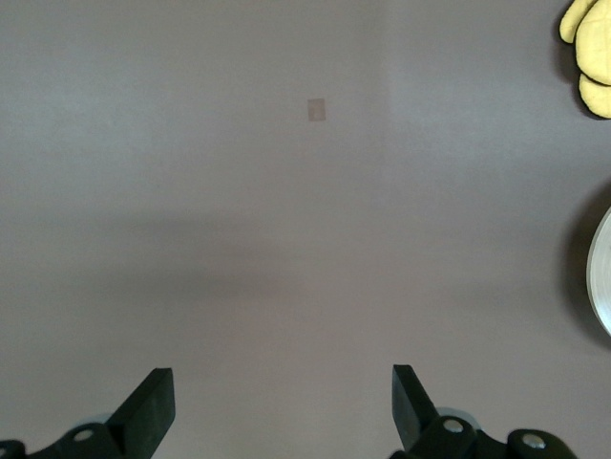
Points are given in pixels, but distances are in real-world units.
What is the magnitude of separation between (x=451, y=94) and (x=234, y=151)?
1.013 ft

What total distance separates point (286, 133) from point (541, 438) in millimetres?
473

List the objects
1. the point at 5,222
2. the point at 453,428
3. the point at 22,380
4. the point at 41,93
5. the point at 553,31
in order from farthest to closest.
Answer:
the point at 22,380
the point at 5,222
the point at 41,93
the point at 553,31
the point at 453,428

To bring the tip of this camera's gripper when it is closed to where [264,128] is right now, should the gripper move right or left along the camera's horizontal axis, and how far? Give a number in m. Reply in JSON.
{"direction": "left", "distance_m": 0.051}

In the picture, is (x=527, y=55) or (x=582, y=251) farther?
(x=582, y=251)

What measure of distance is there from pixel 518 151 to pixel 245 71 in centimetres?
39.4

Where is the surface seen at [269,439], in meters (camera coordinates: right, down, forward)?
(-0.064, 0.337, 0.604)

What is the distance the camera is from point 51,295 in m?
0.572

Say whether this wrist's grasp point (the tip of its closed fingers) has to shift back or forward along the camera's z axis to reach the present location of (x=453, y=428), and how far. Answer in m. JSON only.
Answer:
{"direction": "back", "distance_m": 0.063}

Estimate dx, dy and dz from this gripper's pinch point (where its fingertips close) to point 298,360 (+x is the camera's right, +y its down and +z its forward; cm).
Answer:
(-0.5, 13.4, 41.2)

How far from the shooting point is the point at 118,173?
21.08 inches

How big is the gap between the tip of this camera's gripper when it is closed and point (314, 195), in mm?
384

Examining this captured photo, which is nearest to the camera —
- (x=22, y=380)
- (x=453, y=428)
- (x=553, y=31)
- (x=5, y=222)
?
(x=453, y=428)

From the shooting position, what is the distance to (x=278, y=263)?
0.549 m

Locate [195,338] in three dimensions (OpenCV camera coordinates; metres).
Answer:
(-0.177, 0.163, 0.576)

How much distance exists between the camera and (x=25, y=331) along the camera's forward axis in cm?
58.4

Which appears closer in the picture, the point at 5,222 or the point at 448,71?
the point at 448,71

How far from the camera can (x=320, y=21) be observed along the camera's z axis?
0.491m

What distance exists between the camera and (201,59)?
50.5 centimetres

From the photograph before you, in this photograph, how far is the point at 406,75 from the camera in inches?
19.63

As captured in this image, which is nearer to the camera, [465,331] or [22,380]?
[465,331]

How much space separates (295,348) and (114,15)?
0.538 m

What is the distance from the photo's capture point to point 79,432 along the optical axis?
0.103 meters

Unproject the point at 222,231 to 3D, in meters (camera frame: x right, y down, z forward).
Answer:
(-0.126, -0.003, 0.545)

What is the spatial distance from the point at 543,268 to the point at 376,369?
0.952 ft

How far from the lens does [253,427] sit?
1.971 ft

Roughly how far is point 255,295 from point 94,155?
31.0cm
